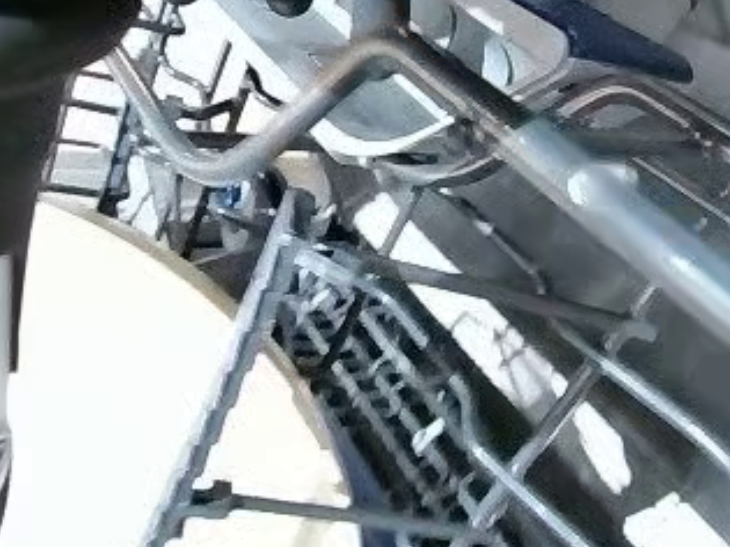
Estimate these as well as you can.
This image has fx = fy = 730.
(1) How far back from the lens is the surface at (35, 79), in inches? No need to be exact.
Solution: 3
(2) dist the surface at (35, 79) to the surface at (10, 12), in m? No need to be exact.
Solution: 0.01
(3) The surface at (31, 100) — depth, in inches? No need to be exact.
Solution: 3
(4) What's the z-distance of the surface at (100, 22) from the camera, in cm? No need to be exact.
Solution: 7
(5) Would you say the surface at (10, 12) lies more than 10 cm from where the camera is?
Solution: No.
